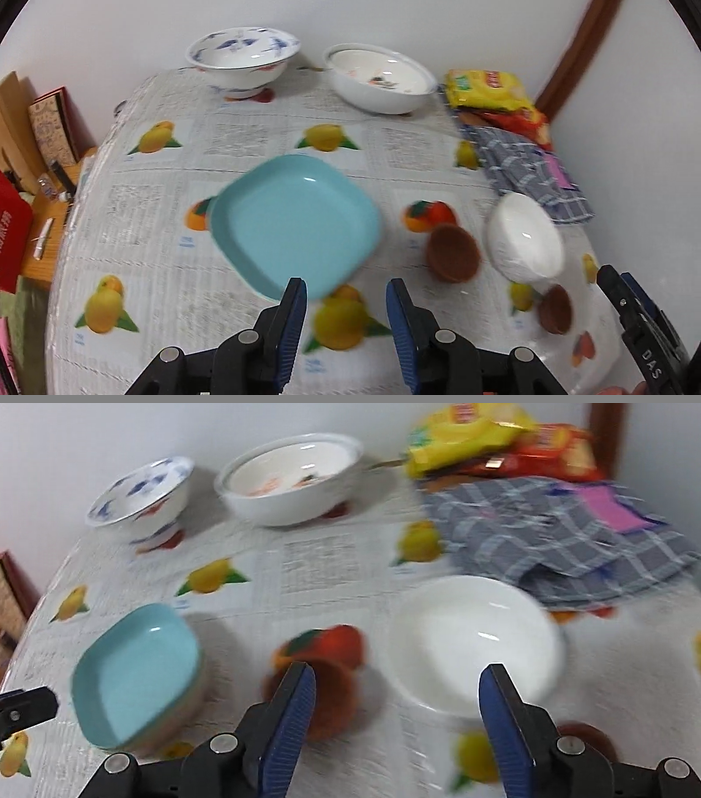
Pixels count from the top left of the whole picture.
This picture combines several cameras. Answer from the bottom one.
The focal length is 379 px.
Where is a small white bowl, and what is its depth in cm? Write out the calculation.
Pixel: (475, 645)
Edges: (386, 636), (566, 663)
Size in pixels = √((566 - 386)² + (663 - 636)²) = 182 px
Actual size ≈ 12.3 cm
Depth = focal length × actual size / size in pixels = 379 × 12.3 / 182 = 25.6 cm
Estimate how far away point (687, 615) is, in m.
0.30
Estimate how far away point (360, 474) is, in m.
0.56
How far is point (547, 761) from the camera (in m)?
0.07
